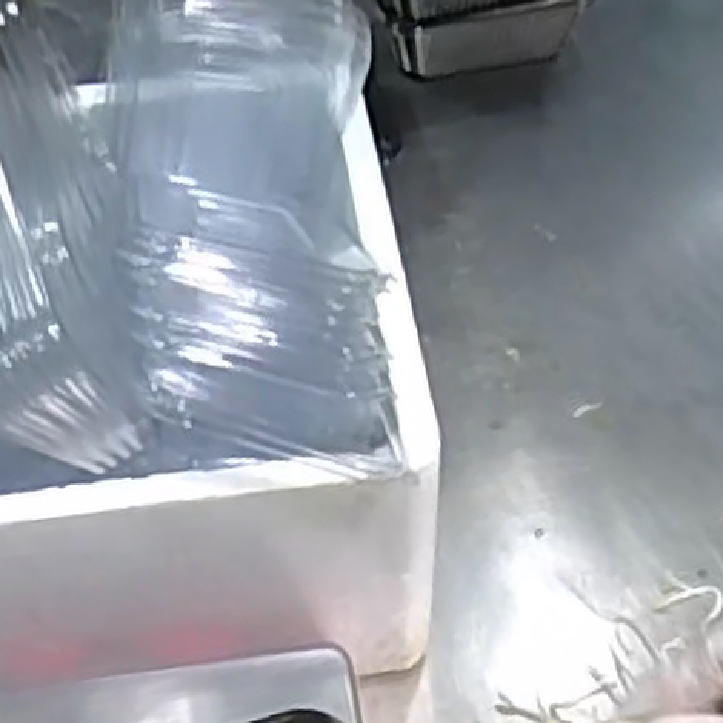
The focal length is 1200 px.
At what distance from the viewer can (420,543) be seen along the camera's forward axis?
1.947 feet

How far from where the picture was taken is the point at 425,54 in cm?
101.7

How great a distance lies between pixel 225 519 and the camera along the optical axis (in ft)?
1.797

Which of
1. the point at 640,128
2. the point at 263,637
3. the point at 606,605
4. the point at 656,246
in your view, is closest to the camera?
the point at 263,637

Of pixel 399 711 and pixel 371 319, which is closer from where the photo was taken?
pixel 371 319

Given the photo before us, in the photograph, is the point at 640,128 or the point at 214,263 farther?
the point at 640,128

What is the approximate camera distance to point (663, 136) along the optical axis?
100.0 cm

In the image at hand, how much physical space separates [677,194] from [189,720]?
594mm

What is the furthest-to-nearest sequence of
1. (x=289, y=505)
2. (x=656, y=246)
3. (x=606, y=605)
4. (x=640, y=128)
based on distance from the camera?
(x=640, y=128) > (x=656, y=246) > (x=606, y=605) > (x=289, y=505)

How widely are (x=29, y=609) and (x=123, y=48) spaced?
0.296 meters

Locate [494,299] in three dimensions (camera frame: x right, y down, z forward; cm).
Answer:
(9.6, -4.4, 87.4)

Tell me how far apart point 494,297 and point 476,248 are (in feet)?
0.175

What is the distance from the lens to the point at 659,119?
101.6 cm

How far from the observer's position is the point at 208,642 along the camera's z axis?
61.2 cm

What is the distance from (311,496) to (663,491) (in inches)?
12.42

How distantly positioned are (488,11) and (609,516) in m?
0.453

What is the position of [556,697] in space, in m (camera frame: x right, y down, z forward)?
(0.109, 0.188, 0.667)

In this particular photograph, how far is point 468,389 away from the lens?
81.7cm

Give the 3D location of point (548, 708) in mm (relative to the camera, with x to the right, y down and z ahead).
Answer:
(104, 193, 664)

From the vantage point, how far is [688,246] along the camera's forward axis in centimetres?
92.0

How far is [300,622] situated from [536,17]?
0.611m

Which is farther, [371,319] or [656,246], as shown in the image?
[656,246]

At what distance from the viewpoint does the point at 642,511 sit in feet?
2.503
